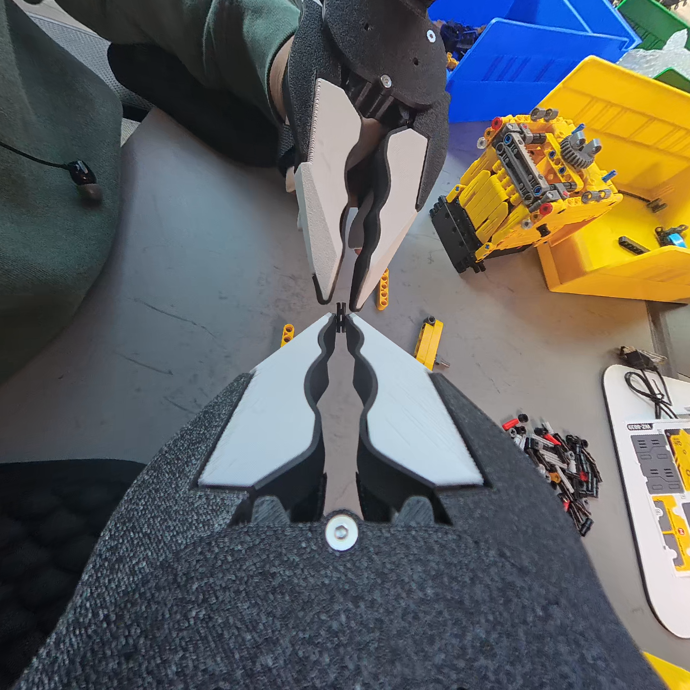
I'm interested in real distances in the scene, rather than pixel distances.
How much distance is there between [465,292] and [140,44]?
1.153ft

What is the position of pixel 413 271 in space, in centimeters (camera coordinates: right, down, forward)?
(6.5, -7.0, 27.4)

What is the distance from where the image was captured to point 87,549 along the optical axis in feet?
0.446

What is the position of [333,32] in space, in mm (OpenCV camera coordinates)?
(-5, -144, 133)

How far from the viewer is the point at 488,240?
0.853 ft

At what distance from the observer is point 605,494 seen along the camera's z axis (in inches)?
10.13

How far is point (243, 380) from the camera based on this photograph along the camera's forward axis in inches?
3.64

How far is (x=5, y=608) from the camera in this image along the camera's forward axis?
12.3 centimetres

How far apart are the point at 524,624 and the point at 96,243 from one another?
251mm

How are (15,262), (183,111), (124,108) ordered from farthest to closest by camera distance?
(124,108), (183,111), (15,262)

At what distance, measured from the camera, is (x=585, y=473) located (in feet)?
0.833

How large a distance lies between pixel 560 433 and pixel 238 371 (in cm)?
28.4

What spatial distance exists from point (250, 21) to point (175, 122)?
0.344 feet

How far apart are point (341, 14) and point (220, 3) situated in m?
0.118

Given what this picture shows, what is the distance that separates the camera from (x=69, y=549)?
134mm

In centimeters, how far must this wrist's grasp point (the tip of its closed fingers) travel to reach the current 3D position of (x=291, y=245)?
12.3

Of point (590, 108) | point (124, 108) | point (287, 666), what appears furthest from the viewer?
point (590, 108)

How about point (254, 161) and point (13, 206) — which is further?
point (254, 161)

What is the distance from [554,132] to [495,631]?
0.333 meters

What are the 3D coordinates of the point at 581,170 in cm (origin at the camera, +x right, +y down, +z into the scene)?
(18.8, -13.8, 23.0)

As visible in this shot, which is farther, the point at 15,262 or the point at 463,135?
the point at 463,135

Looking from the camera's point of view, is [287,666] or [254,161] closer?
[287,666]

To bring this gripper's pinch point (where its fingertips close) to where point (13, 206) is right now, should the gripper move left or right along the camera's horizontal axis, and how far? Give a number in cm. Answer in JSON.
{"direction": "left", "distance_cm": 16.7}

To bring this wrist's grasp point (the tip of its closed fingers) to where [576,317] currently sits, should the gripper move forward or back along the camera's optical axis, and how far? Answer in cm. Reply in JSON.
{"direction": "forward", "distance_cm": 16.9}

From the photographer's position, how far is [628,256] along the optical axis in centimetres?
37.5

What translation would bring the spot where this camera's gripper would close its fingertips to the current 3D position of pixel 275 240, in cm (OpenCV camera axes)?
(-5.8, -7.3, 8.8)

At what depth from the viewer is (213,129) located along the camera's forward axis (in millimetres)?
241
